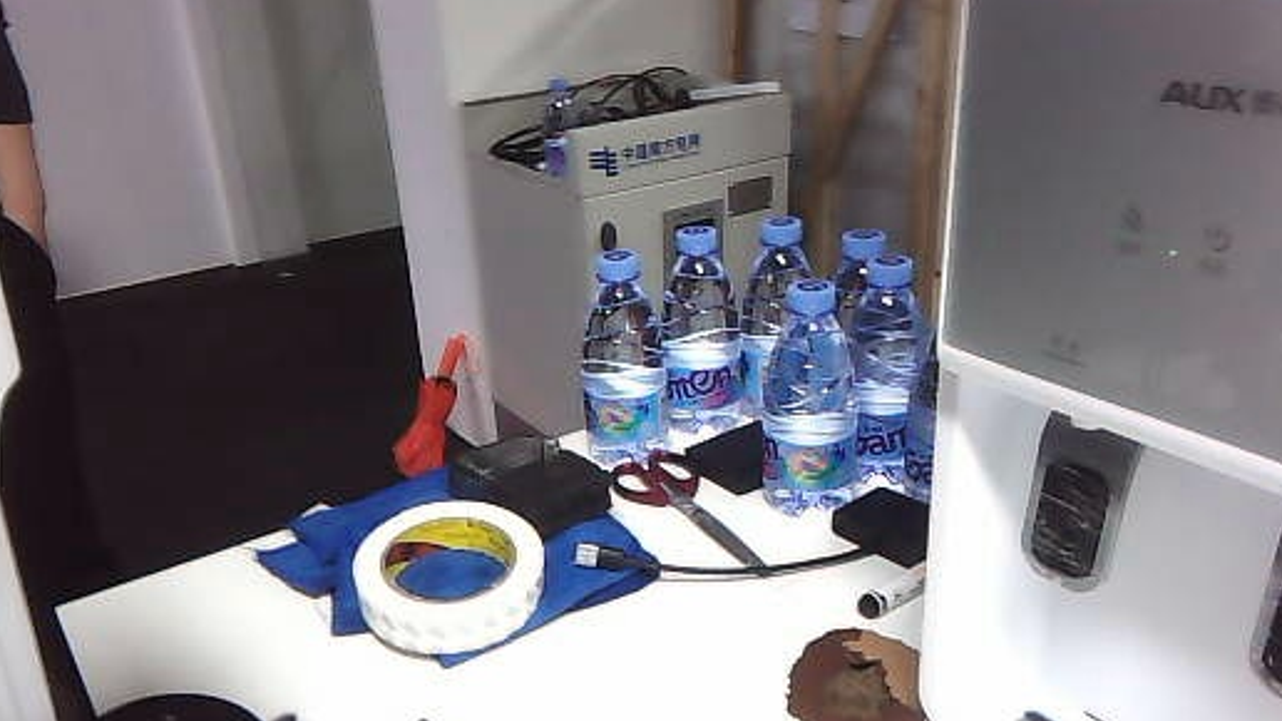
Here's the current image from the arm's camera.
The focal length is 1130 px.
> In top-left-origin pixel coordinates, is the y of the tape roll minus the y of the bottle at x=808, y=396 positive or negative?
Options: negative | positive
positive
> If detections are sorted by top-left-origin y in descending order, which comes first, the bottle at x=808, y=396 or the tape roll?
Options: the tape roll | the bottle
the tape roll
